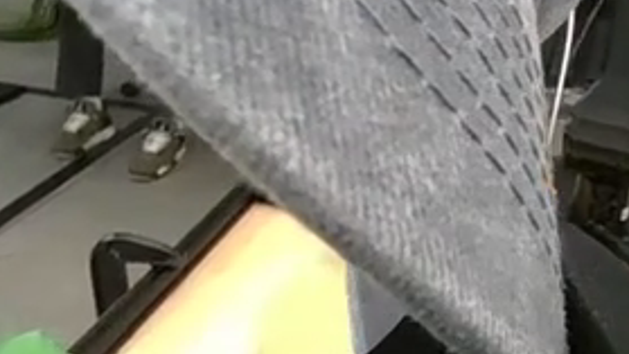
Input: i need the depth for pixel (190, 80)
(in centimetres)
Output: About 6.3 centimetres from the camera.
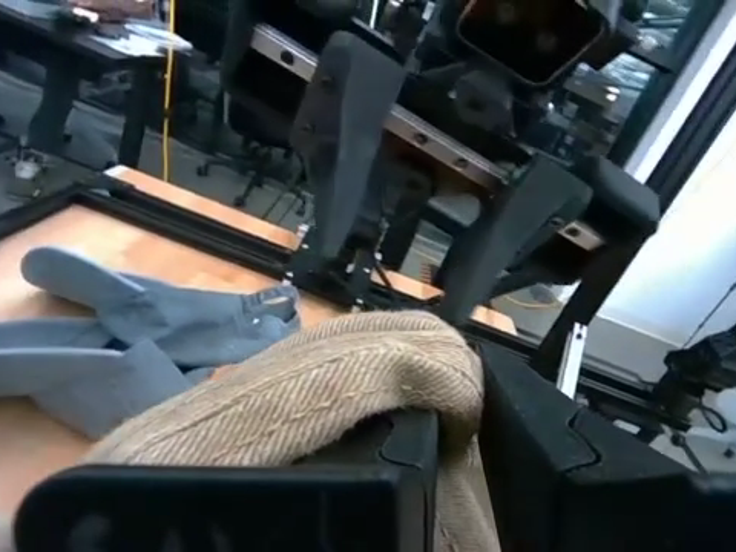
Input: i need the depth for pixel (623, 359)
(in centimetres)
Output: About 306.4 centimetres from the camera.
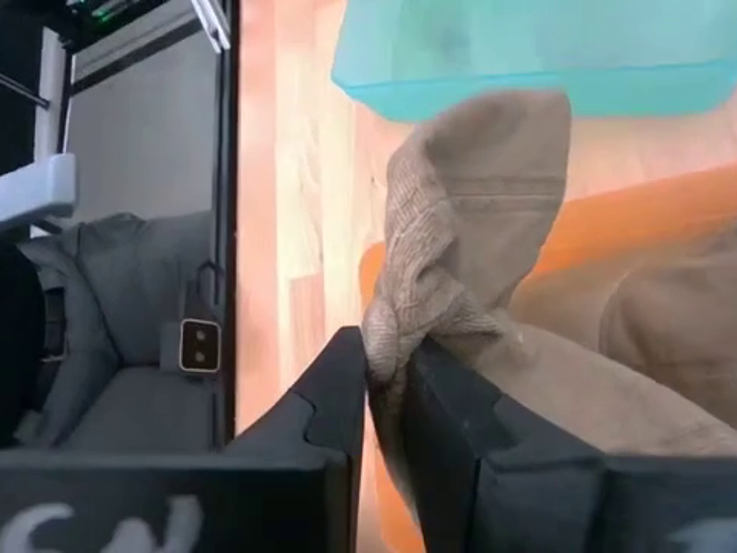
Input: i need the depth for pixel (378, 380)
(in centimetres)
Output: About 9.3 centimetres from the camera.
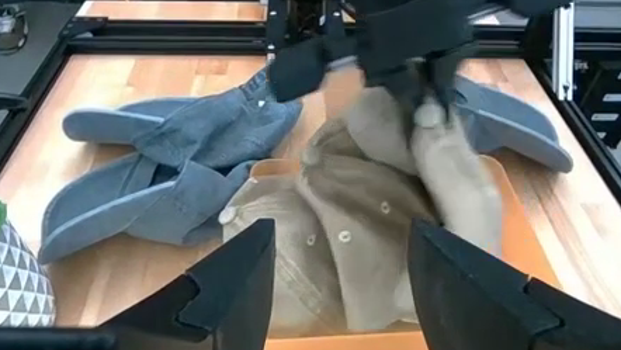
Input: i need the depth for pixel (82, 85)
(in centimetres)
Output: About 63.5 centimetres from the camera.
